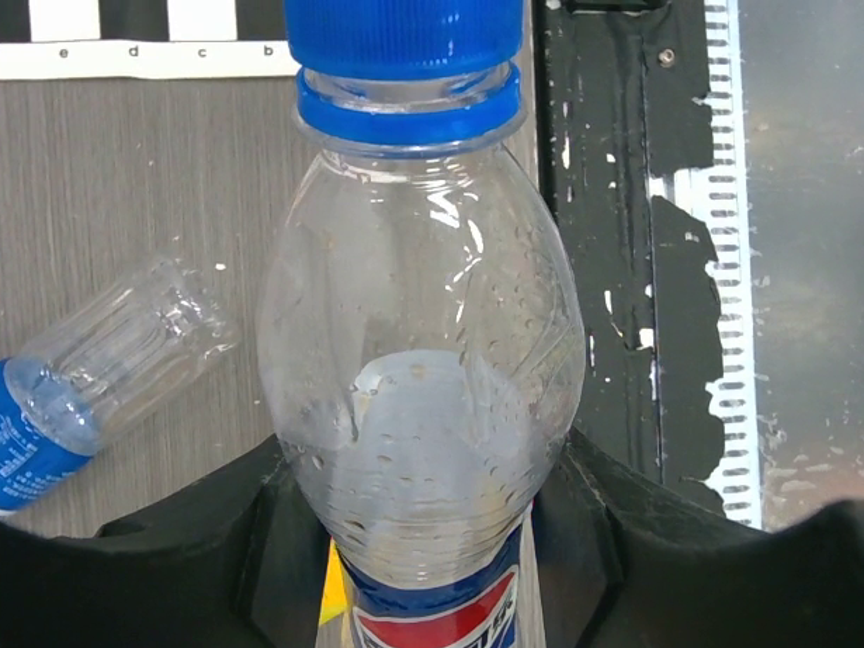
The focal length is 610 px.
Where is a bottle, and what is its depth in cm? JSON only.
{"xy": [20, 428], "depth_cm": 28.1}
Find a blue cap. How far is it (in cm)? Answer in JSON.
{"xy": [358, 38], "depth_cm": 6.7}
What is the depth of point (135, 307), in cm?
28.8
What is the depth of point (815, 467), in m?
0.393
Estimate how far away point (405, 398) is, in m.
0.084
